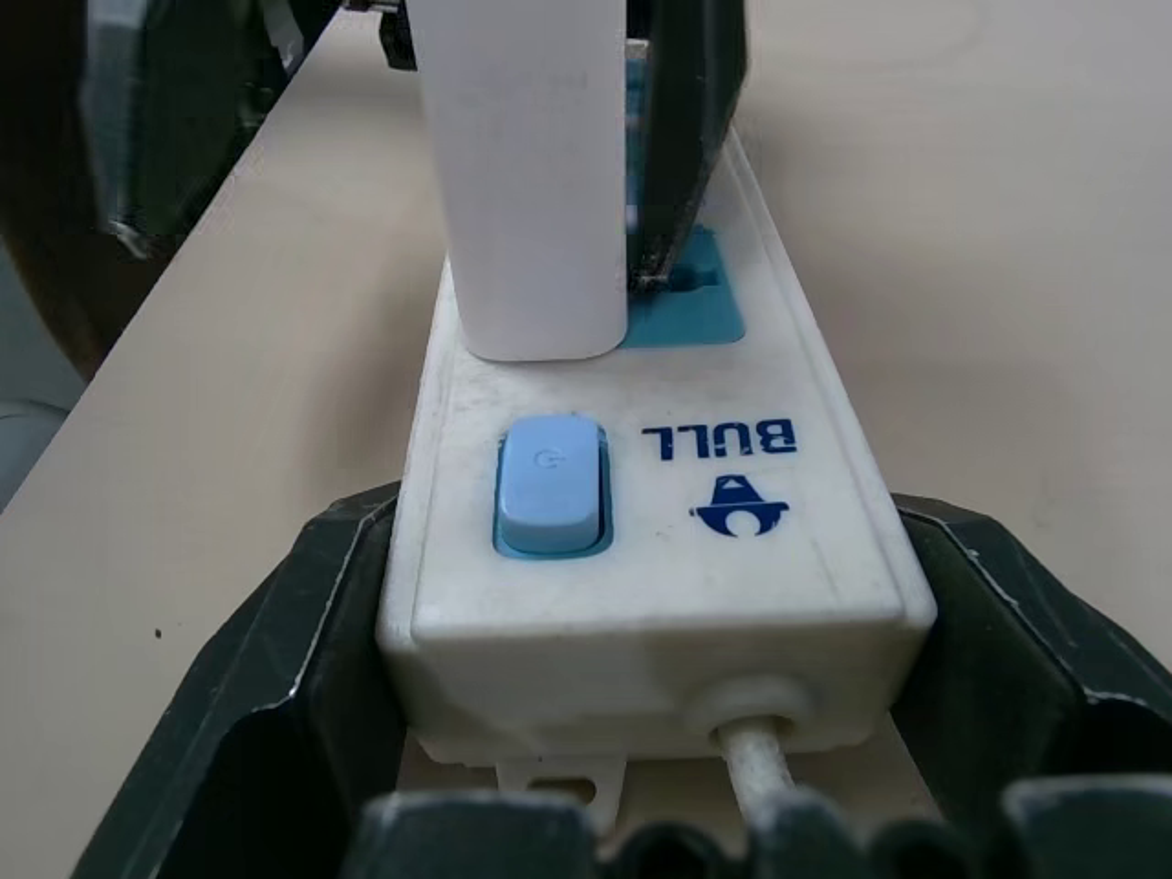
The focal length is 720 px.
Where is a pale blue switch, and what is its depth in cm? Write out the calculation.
Location: (552, 456)
Edge pixels: (499, 485), (599, 485)
Span in pixels = 599 - 499 = 100 px
Real span ≈ 1.1 cm
Distance = focal length × real span / span in pixels = 720 × 1.1 / 100 = 7.9 cm
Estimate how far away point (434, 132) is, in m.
0.08
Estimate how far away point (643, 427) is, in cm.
8.7
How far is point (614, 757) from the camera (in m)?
0.08
